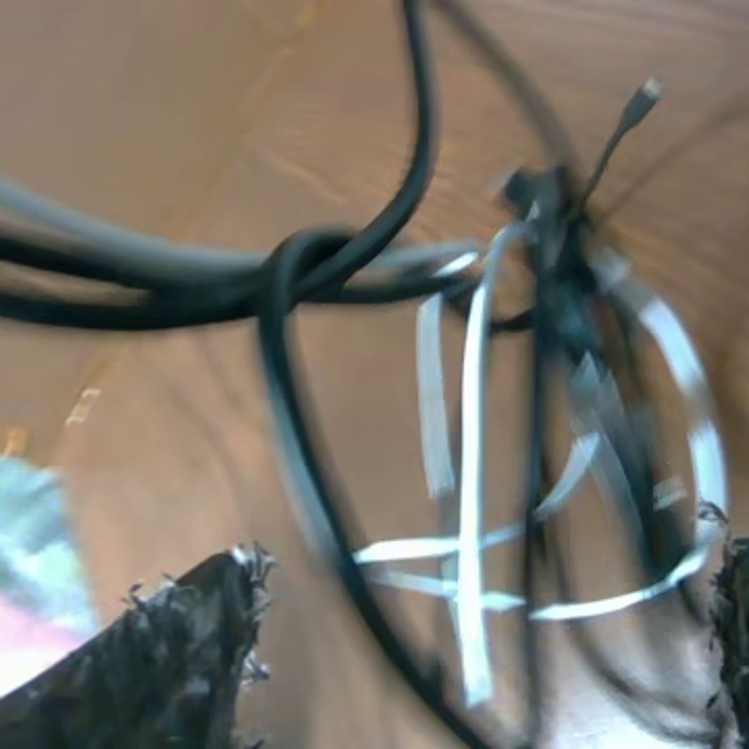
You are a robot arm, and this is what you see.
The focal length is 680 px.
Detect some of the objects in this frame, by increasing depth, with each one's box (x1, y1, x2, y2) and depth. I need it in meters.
1. white cable: [370, 522, 722, 622], 0.297 m
2. white cable: [595, 248, 730, 518], 0.338 m
3. white cable: [354, 435, 599, 564], 0.351 m
4. black cable: [574, 79, 662, 212], 0.404 m
5. white cable: [416, 295, 456, 499], 0.408 m
6. black cable: [435, 0, 576, 173], 0.473 m

